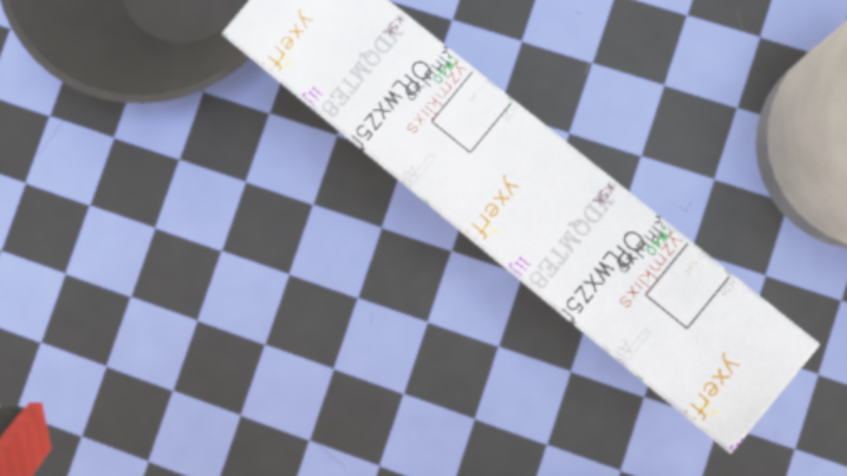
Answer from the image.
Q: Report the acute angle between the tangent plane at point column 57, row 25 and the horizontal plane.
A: 53 deg
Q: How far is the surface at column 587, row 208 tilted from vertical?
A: 90 deg
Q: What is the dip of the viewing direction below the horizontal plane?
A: 82 deg
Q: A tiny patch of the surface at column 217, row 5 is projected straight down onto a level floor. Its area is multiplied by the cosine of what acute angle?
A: 0 deg
